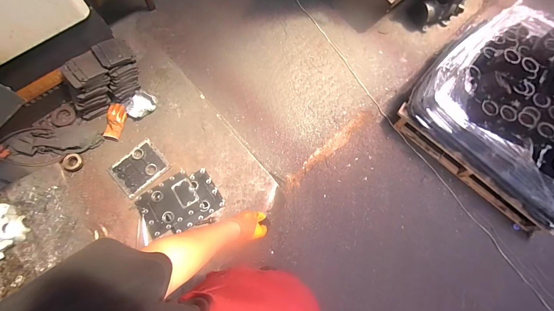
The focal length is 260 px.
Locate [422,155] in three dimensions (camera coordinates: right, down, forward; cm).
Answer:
(95.2, 0.1, 169.3)

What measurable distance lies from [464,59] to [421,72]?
41.6cm

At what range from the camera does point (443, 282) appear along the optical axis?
144.2cm

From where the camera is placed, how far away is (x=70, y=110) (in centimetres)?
135.2

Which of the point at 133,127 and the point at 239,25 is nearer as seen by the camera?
the point at 133,127

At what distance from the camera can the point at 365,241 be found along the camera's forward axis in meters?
1.503

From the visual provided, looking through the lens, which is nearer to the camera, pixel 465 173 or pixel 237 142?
pixel 237 142

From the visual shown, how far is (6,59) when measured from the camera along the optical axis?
1.104 m

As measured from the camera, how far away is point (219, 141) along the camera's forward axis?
139.8 centimetres

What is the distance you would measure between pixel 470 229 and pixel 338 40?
1530 millimetres

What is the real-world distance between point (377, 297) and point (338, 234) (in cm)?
37.2

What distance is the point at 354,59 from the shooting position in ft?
6.179

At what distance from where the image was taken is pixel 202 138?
4.634 feet

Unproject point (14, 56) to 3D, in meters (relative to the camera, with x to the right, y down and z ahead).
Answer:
(-1.135, -0.430, 1.116)

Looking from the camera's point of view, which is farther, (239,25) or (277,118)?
(239,25)

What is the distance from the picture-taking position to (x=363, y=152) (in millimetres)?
1662

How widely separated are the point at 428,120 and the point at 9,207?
1.982m

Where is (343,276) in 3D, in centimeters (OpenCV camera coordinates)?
(36.7, 67.0, 142.5)

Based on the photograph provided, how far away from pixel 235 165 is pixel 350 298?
942mm

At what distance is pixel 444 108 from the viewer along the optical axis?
1453 millimetres

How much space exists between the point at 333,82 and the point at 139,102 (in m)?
1.242
